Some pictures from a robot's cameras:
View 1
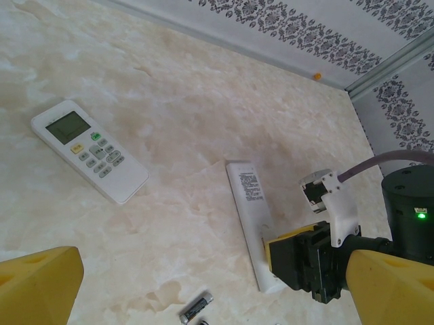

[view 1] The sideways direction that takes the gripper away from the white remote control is right.
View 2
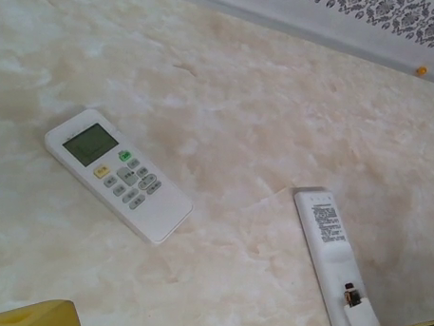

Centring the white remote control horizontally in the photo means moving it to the right.
